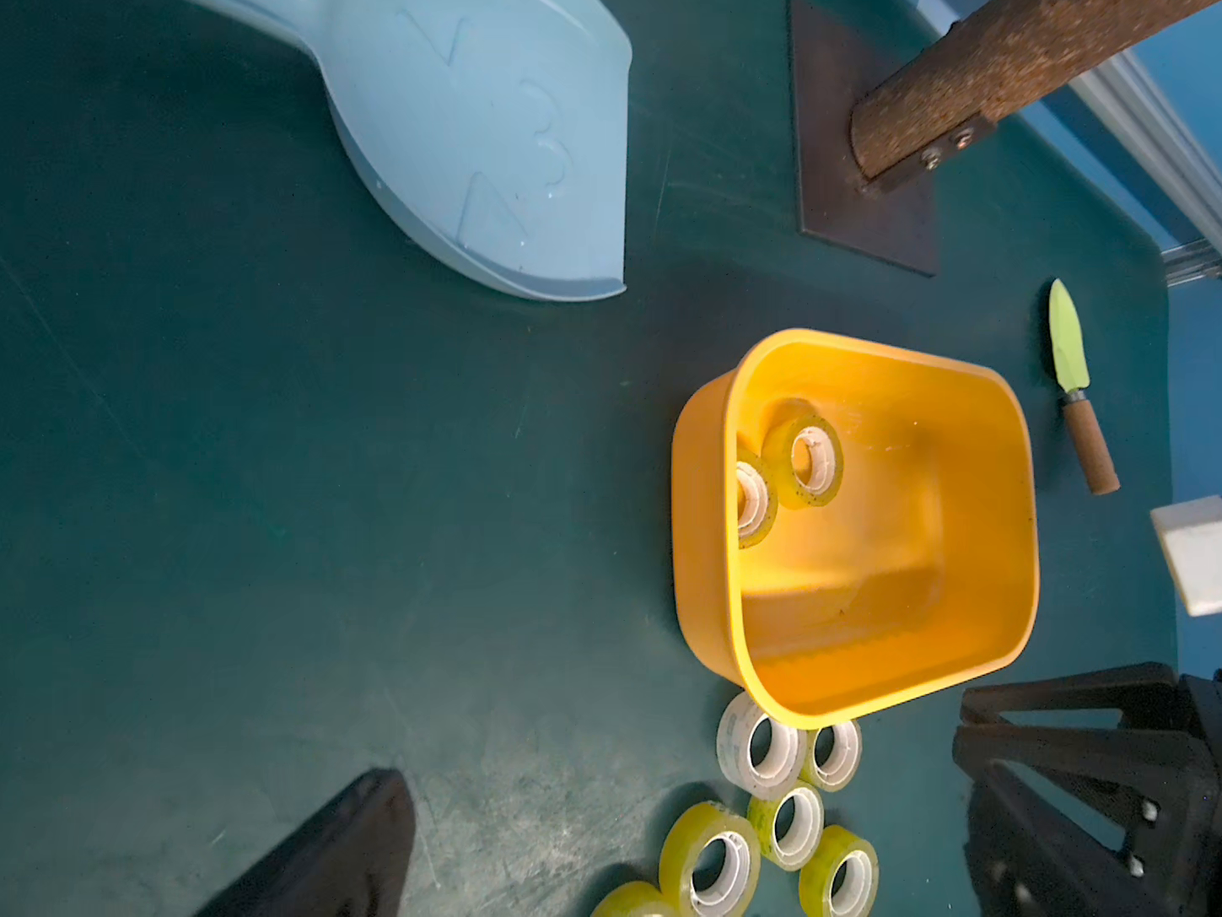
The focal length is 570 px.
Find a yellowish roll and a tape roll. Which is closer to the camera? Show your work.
Yellowish roll: pixel (804, 458), depth ≈ 31.7 cm
Tape roll: pixel (708, 827), depth ≈ 26.5 cm
Depths: 26.5 < 31.7
Closer to the camera: tape roll
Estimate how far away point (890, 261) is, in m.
0.393
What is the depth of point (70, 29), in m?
0.177
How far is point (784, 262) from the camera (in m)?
0.340
